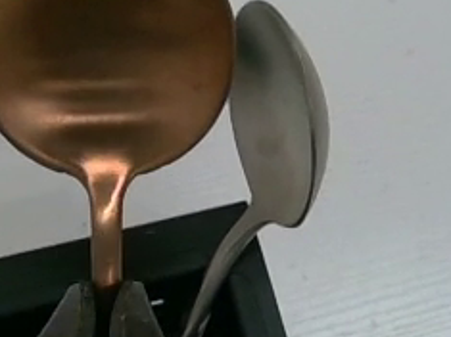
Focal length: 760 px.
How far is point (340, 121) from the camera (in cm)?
35.0
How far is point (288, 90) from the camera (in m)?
0.146
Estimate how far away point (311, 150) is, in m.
0.144
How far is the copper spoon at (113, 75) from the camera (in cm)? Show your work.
Real size ~ 4.7 cm
Endpoints: (11, 141), (226, 4)
Size in the image = sqrt((226 - 11)**2 + (141 - 4)**2) = 255 px
Distance from the camera = focal length * real size / size in the image = 760 * 4.7 / 255 = 14.0 cm
